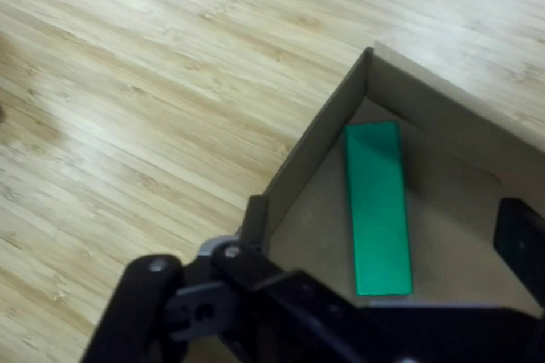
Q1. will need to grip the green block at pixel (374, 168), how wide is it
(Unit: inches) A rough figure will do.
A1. Around 1in.

